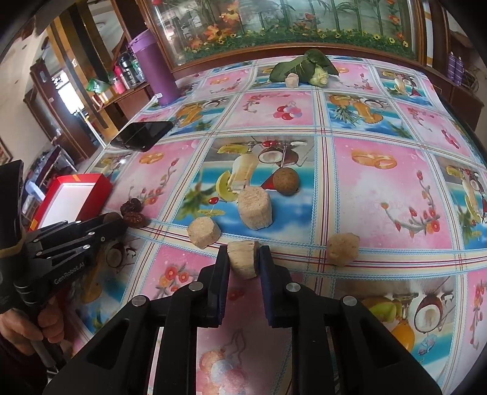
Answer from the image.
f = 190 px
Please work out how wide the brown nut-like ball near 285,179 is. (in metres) 0.021 m
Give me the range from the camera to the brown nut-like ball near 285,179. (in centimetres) 14.1 cm
